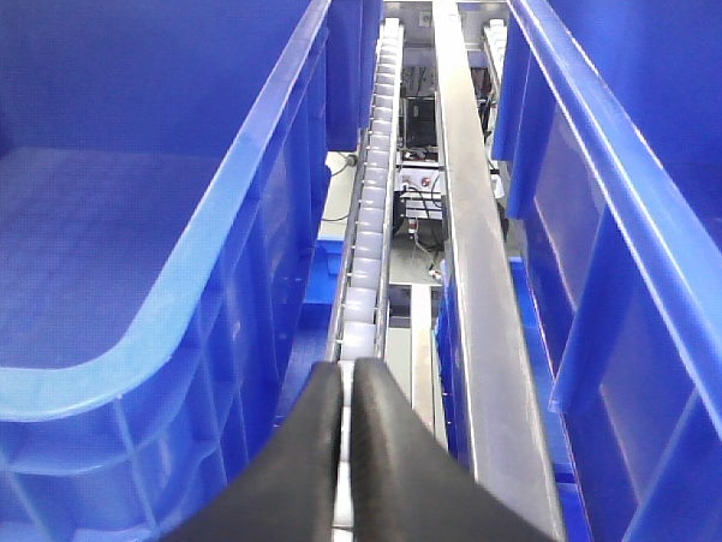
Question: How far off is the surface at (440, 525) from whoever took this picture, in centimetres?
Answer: Roughly 6.7 cm

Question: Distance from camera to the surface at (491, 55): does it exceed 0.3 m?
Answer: Yes

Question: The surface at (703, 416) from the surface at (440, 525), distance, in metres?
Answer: Roughly 0.121 m

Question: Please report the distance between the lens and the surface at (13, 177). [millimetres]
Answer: Roughly 512 mm

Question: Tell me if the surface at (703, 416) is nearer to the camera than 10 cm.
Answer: No

